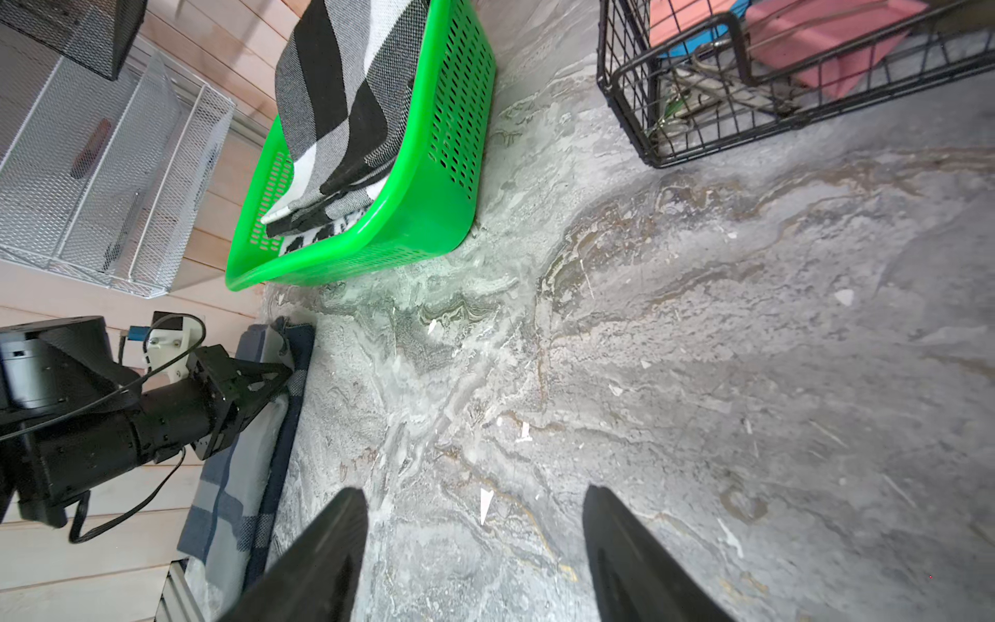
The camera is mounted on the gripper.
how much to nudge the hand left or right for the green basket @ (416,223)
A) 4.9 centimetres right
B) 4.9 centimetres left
B)
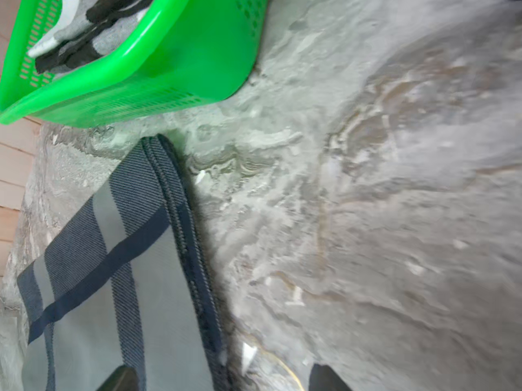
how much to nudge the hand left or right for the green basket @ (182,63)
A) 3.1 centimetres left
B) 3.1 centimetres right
A)
